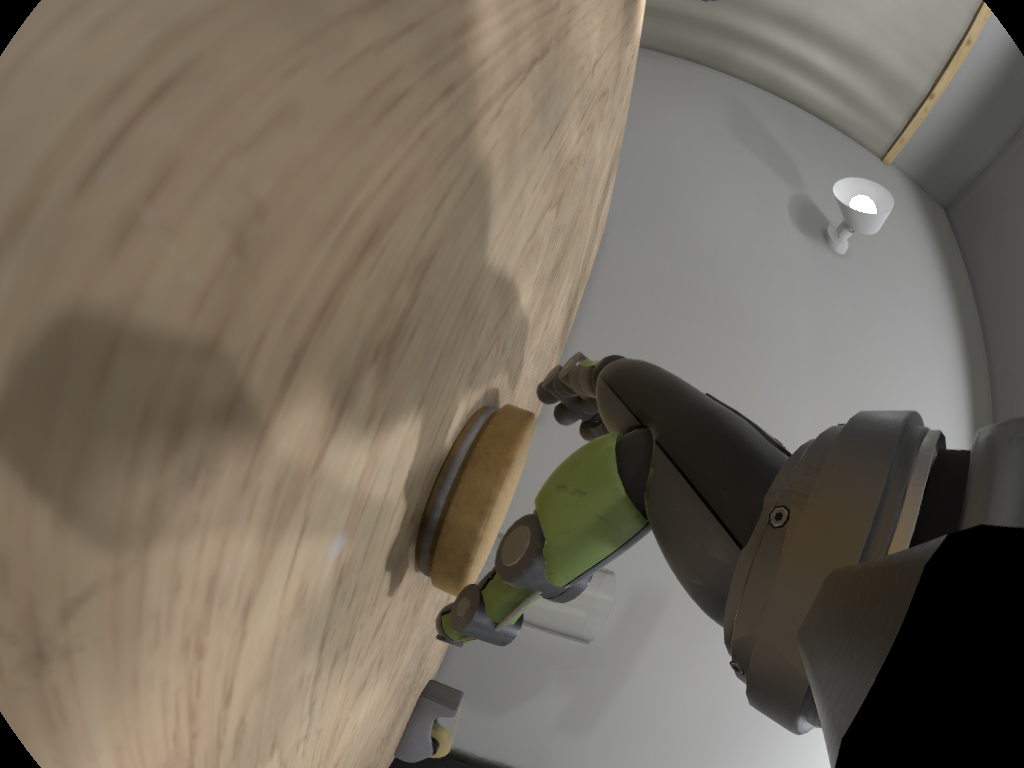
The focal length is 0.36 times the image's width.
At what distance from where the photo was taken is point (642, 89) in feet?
2.83

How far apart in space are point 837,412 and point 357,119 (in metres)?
0.88

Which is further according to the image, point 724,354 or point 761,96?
point 761,96

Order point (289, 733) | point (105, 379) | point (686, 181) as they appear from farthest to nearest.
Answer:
point (686, 181) > point (289, 733) > point (105, 379)

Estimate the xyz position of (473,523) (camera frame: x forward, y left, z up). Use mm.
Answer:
(127, 14, -51)

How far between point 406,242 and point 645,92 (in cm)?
128.2

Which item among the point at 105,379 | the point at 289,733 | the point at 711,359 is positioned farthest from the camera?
the point at 711,359

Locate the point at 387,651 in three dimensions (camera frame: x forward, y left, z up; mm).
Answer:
(143, 63, -135)

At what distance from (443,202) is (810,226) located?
108.0cm

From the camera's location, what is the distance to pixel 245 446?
0.04m

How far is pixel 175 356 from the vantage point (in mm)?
27

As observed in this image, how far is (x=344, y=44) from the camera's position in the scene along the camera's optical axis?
28 mm

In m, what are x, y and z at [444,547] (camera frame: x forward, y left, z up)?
(0.128, 0.026, -0.062)

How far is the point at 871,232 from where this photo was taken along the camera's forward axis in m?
0.52

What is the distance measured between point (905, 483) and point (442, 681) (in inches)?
27.45

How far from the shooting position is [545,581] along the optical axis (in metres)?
0.09

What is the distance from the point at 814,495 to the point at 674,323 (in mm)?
657

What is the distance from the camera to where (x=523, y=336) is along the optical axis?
0.22 m

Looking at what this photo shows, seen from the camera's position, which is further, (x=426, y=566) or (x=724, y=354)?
(x=724, y=354)

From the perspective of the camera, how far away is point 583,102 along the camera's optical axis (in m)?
0.15

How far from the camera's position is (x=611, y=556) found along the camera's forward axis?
8.7 cm

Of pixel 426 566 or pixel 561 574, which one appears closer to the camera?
pixel 561 574

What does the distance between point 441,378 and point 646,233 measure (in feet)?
2.38
